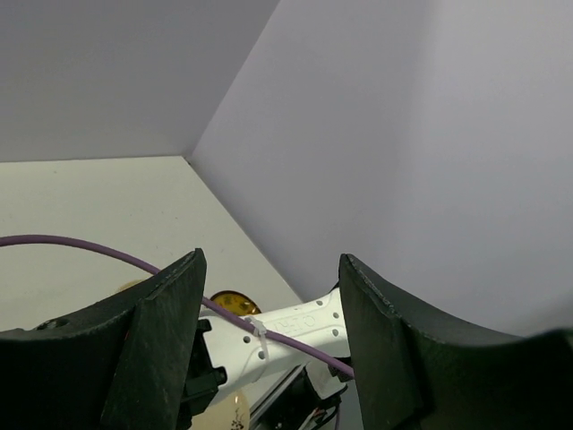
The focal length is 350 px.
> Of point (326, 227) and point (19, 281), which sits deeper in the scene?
Looks like point (326, 227).
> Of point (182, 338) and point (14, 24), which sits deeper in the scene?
Looks like point (14, 24).
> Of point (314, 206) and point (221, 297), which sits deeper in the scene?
Looks like point (314, 206).
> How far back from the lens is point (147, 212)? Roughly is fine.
I'd estimate 87 centimeters.
